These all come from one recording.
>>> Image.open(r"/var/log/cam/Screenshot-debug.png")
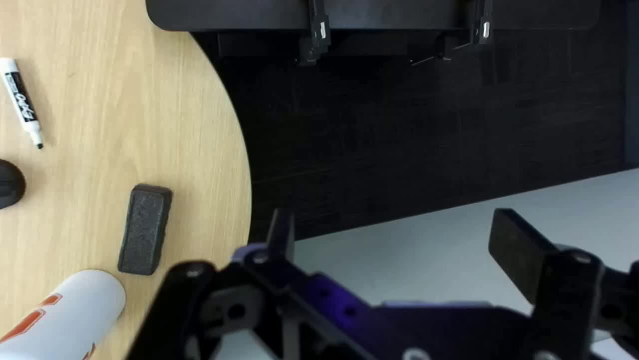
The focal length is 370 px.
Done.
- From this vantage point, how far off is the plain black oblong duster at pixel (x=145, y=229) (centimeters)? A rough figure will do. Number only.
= 52
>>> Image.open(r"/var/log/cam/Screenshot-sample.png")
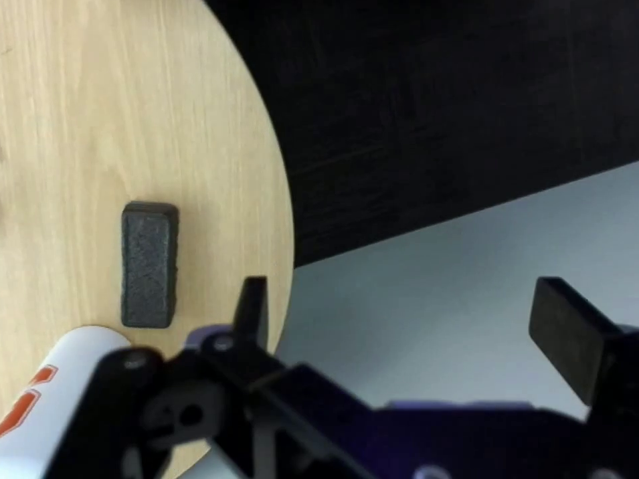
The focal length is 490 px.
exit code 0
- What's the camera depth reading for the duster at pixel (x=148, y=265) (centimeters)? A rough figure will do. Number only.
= 48
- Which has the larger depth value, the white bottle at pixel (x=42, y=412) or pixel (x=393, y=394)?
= pixel (x=393, y=394)
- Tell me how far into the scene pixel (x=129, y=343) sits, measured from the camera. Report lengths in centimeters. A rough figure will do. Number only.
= 53
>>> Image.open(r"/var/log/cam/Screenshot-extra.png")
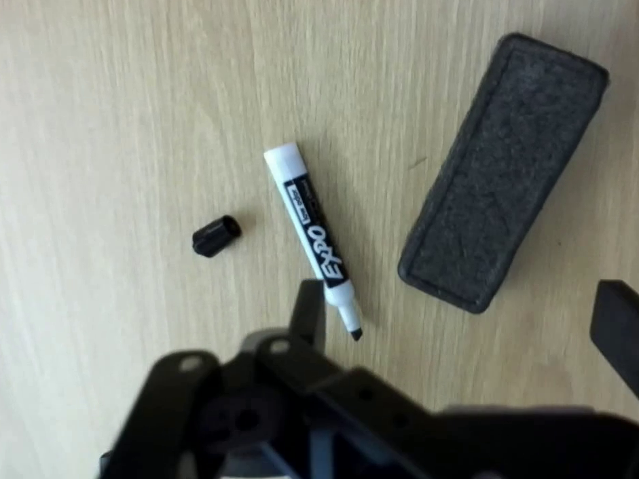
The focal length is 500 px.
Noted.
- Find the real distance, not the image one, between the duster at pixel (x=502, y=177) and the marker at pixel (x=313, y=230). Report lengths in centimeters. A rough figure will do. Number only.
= 10
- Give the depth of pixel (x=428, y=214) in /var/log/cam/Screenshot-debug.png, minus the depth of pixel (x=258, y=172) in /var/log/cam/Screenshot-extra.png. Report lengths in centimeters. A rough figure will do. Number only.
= 114
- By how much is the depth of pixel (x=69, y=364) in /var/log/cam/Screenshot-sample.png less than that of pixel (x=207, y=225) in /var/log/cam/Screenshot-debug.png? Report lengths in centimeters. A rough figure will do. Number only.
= 11
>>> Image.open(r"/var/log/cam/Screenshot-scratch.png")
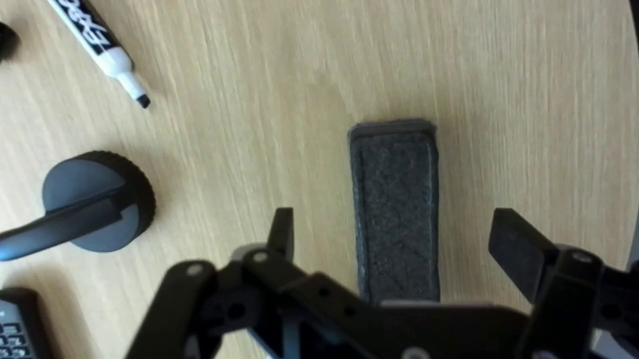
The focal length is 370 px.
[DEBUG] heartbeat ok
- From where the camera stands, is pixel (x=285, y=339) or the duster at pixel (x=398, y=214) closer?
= pixel (x=285, y=339)
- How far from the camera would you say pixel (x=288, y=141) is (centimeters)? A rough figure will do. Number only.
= 23
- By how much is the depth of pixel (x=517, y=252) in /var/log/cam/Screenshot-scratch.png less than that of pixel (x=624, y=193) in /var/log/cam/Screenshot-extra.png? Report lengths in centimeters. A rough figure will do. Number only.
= 9
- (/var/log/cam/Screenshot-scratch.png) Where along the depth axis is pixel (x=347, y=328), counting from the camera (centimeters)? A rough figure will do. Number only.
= 8
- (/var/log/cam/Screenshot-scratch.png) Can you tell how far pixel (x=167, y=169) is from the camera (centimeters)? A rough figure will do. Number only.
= 25
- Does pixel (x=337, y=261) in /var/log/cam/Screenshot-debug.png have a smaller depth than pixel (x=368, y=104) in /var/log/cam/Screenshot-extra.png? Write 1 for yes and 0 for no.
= 0
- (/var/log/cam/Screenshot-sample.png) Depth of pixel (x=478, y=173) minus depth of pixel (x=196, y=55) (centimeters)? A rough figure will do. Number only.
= 89
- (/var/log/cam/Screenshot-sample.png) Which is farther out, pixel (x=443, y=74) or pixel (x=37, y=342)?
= pixel (x=443, y=74)
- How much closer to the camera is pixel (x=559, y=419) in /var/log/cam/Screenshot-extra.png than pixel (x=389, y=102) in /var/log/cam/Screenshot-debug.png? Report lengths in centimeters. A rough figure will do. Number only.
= 129
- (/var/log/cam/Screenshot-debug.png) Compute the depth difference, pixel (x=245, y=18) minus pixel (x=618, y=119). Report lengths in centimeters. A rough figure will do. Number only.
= -113
